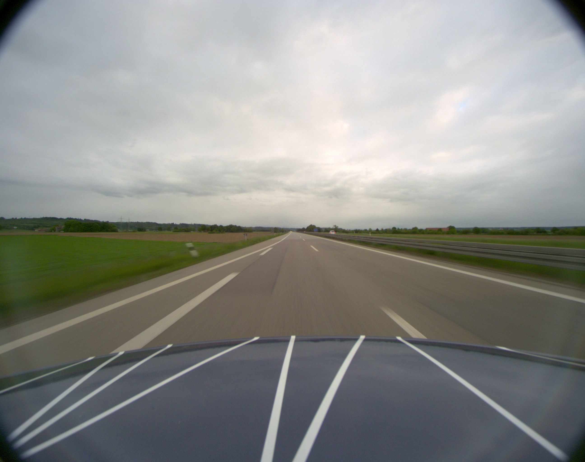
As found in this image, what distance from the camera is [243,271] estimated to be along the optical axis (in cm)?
866

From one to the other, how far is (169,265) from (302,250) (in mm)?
10050

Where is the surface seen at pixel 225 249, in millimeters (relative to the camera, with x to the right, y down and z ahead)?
(-5738, 1338, 17227)

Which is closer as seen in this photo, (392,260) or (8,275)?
(392,260)

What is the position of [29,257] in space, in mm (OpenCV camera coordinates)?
(-28399, 2545, 22057)

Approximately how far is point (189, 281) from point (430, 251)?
11.3m

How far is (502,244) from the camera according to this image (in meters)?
22.6

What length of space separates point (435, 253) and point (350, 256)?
14.5ft

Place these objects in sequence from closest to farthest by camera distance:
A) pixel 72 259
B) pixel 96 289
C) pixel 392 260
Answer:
pixel 96 289, pixel 392 260, pixel 72 259

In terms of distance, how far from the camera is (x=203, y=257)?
12953mm

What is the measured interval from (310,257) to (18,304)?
10947mm

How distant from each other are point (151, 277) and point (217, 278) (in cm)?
271

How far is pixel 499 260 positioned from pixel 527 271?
703mm

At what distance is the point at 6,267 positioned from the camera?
16786 millimetres

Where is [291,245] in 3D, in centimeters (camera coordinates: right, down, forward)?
(-19, 137, 2403)

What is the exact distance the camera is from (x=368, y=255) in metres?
13.0

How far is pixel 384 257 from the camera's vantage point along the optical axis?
11.9 metres

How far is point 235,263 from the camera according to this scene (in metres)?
11.0

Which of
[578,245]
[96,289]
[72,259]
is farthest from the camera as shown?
[72,259]

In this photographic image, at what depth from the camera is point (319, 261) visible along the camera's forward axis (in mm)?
10837

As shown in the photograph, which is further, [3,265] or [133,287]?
[3,265]

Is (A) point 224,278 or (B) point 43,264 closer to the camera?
(A) point 224,278

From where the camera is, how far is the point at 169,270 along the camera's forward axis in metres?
9.21
